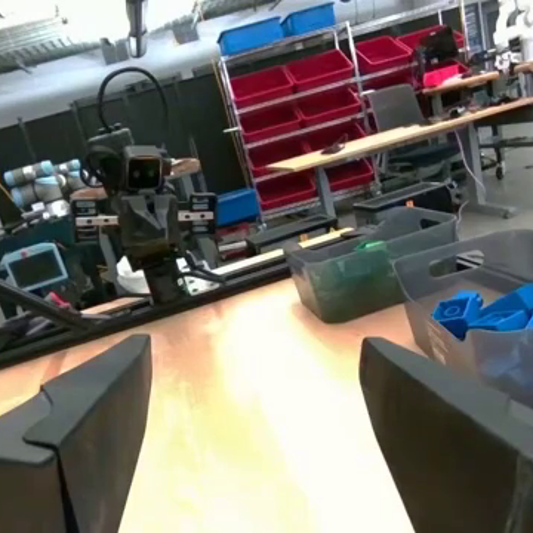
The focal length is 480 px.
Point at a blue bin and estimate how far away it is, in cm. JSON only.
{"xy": [239, 39], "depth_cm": 436.8}
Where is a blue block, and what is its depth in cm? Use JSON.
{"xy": [456, 311], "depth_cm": 44.7}
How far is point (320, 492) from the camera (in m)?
0.334
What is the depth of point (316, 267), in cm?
55.7
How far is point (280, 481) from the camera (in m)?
0.354
